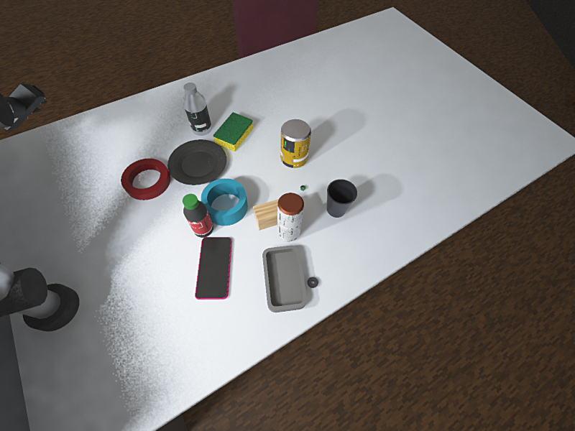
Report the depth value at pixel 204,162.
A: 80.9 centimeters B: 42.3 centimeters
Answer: A: 80.9 centimeters
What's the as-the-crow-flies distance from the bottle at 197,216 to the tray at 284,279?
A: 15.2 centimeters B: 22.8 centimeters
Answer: B: 22.8 centimeters
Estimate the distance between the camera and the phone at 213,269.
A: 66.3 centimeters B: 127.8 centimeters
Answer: A: 66.3 centimeters
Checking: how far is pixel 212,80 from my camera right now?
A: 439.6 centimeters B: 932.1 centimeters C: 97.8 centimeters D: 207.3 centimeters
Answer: C: 97.8 centimeters
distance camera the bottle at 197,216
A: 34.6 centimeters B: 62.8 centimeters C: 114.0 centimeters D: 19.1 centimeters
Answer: B: 62.8 centimeters
